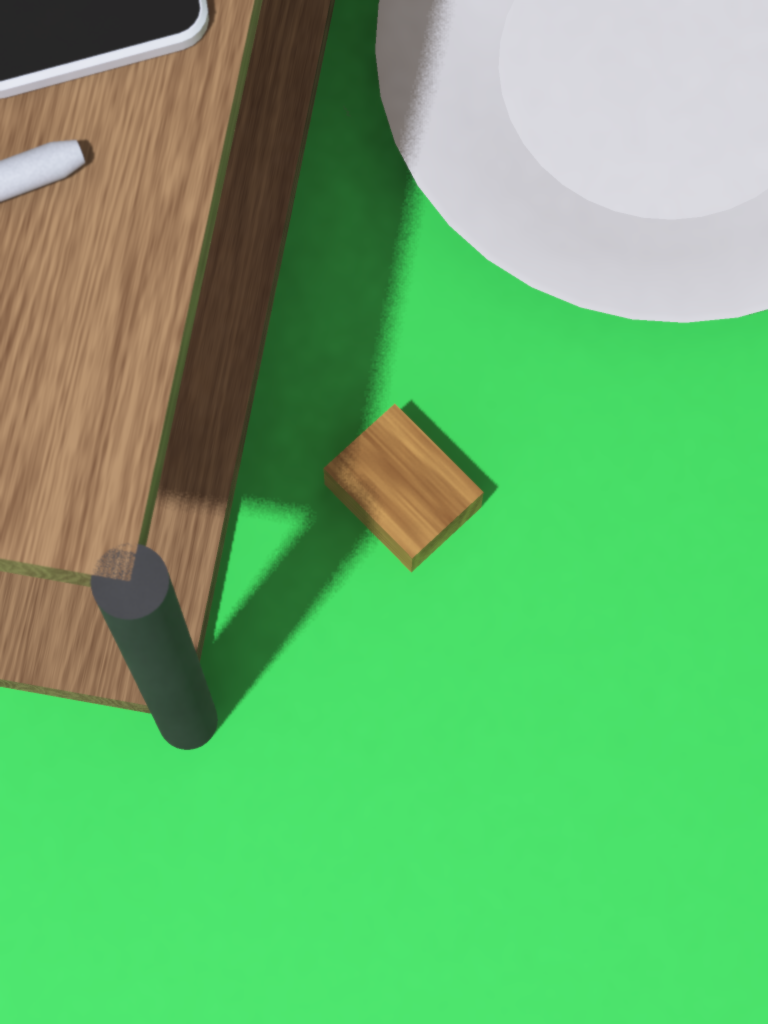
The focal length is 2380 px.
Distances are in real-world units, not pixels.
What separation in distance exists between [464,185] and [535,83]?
0.057m

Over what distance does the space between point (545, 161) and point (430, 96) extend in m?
0.051

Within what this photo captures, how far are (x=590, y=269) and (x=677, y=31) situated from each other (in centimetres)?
11.1

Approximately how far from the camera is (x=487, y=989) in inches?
32.84

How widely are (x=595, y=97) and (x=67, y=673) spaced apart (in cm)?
30.1

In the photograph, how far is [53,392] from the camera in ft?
2.197

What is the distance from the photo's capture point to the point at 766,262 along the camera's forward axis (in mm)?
891

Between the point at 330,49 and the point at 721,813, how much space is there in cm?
33.1

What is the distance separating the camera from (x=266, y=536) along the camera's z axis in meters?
0.878

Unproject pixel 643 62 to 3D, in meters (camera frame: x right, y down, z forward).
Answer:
(0.101, -0.175, 0.924)

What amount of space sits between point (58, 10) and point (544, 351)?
0.889 ft

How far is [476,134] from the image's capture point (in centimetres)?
91.0

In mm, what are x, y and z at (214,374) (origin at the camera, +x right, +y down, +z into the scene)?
(-62, -51, 877)

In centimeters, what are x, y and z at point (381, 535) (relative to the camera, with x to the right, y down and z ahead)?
(-0.1, 0.9, 86.8)

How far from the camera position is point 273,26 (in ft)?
3.000

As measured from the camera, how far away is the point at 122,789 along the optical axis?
85.2 cm

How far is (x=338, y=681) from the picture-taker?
2.832 ft

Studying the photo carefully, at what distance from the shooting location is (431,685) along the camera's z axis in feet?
2.831
